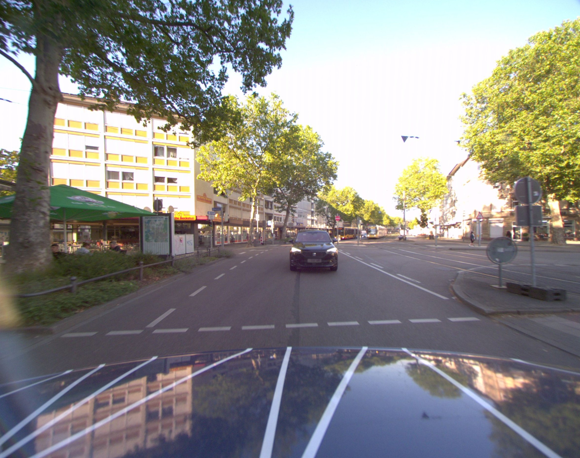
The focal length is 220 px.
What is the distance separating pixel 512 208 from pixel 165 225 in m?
46.6

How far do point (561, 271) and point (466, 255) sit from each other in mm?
6551

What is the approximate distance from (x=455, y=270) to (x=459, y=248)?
13.8 meters

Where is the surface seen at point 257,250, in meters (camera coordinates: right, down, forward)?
(-2.97, 2.04, 20.49)

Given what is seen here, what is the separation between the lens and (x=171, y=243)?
32.3ft

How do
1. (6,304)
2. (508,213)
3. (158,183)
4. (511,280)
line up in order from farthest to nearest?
(508,213) → (158,183) → (511,280) → (6,304)

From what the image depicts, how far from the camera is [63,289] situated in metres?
4.57

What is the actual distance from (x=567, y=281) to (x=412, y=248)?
14.6 metres

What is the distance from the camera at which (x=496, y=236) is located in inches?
1411

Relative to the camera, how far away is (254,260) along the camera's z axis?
1340 centimetres

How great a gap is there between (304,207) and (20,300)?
217ft

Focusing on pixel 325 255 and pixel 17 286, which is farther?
pixel 325 255

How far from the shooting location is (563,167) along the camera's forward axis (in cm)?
2026

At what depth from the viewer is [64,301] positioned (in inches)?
166

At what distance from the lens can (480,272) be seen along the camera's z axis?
9003 millimetres

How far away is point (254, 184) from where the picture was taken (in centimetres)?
2704

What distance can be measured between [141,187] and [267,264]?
20021mm

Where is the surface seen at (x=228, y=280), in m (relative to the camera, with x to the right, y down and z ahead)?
(-2.15, 1.82, 7.77)

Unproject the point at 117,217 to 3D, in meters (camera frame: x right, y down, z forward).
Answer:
(-7.33, -0.48, 9.52)

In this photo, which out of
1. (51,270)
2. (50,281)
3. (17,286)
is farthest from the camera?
(51,270)

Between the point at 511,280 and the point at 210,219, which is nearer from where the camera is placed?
the point at 511,280

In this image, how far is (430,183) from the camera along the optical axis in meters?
45.4

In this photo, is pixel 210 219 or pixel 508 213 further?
pixel 508 213
